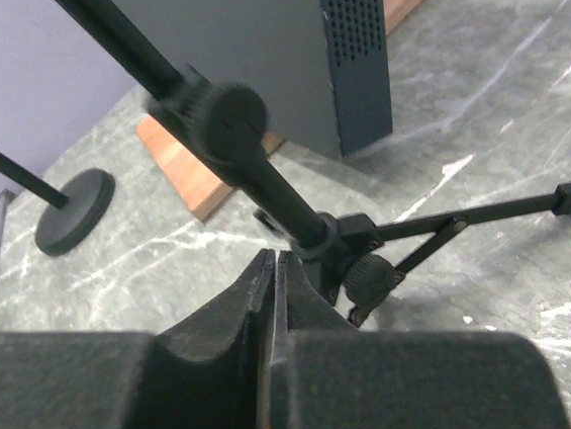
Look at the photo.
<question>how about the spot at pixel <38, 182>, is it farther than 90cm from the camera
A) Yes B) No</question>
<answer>B)</answer>
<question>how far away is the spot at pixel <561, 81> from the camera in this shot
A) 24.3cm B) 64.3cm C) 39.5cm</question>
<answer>A)</answer>
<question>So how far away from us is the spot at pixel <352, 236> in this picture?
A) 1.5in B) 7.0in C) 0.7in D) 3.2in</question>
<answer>B)</answer>
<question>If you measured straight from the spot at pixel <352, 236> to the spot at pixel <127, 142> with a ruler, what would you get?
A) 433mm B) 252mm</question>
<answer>A)</answer>
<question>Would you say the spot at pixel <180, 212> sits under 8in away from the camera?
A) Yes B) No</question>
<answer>B)</answer>
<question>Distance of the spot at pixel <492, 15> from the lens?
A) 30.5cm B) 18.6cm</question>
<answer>A)</answer>
